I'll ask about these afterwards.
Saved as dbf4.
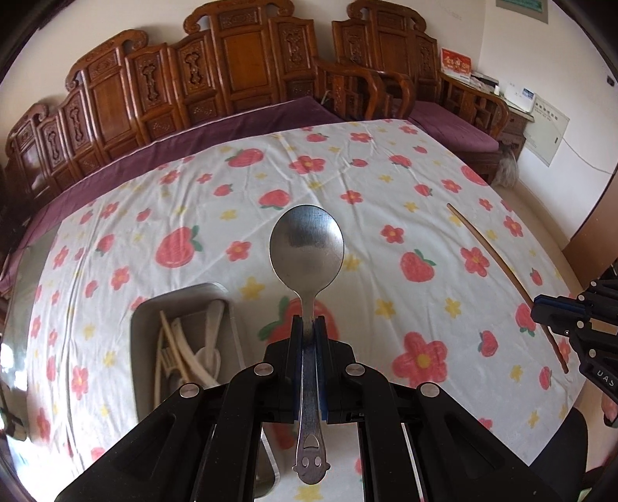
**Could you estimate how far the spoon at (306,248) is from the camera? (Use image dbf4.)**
13.5cm

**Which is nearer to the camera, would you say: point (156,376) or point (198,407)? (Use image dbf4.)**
Point (198,407)

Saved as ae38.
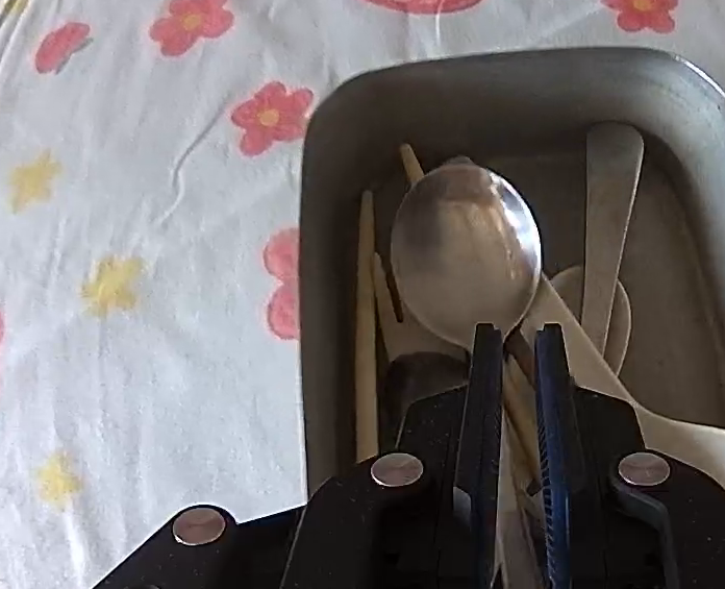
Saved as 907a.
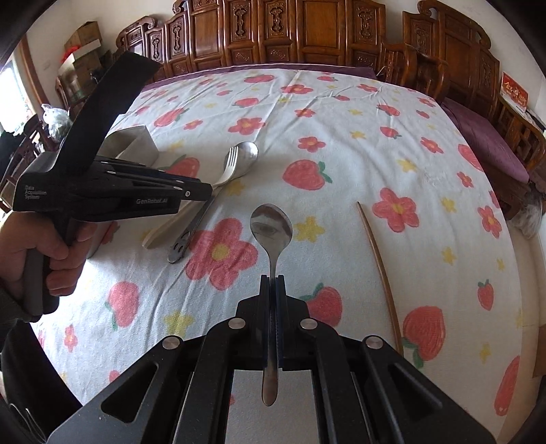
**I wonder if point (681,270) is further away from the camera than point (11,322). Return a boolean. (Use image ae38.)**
False

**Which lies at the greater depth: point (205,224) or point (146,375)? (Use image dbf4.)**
Point (205,224)

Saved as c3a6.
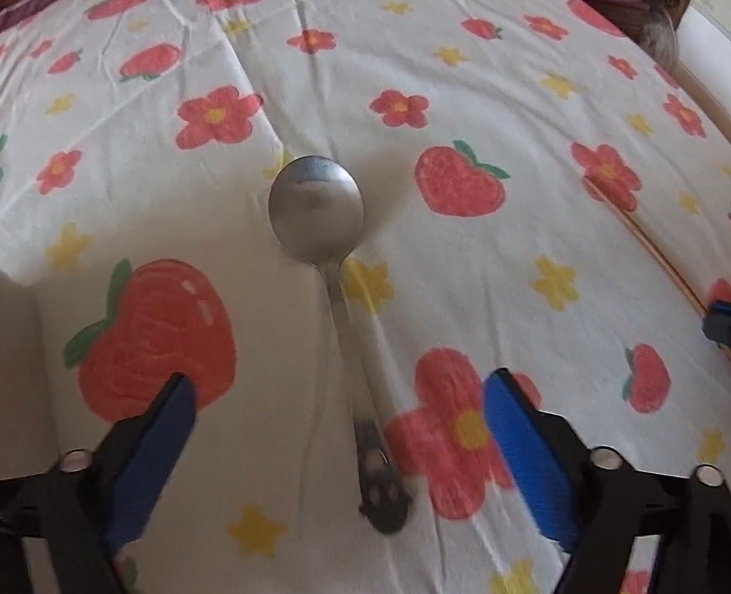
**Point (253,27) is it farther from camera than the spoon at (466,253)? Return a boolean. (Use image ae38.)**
True

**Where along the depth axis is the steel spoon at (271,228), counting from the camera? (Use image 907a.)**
14.1cm

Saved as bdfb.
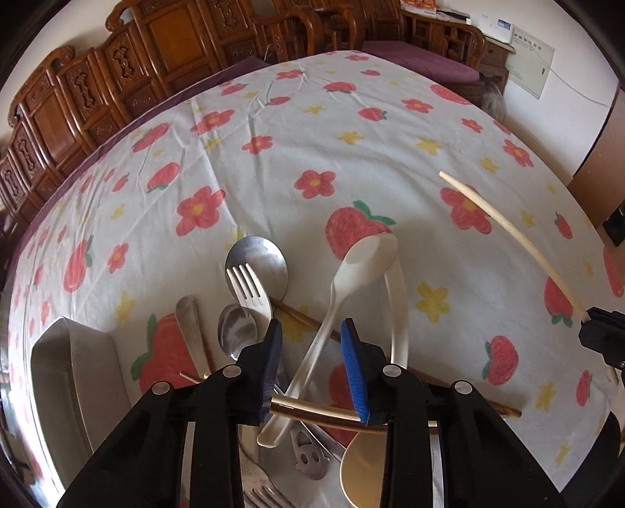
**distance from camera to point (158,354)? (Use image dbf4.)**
21.5cm

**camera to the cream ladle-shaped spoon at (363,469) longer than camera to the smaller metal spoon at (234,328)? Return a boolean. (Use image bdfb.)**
False

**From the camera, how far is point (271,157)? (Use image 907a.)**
24.8cm

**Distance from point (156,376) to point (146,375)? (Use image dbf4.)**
1.4cm

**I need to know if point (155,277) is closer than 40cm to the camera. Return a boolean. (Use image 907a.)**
True

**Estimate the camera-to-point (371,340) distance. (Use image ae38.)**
18.5cm

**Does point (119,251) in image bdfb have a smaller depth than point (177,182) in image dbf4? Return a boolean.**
True

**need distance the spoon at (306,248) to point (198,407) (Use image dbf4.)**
9.8cm

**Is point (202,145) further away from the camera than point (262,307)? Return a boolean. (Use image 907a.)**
True

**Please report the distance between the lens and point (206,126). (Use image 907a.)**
31.2cm

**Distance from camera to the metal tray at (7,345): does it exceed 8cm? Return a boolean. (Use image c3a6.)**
True

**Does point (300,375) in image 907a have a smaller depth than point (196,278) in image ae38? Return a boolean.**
True

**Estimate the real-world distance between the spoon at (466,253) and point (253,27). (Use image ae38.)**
16.7cm

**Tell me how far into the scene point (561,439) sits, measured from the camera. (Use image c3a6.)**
8.2cm

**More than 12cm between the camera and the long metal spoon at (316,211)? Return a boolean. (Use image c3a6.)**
True

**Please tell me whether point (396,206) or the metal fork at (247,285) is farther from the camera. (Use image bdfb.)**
Point (396,206)

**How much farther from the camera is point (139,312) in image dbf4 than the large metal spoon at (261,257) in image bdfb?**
5.4cm

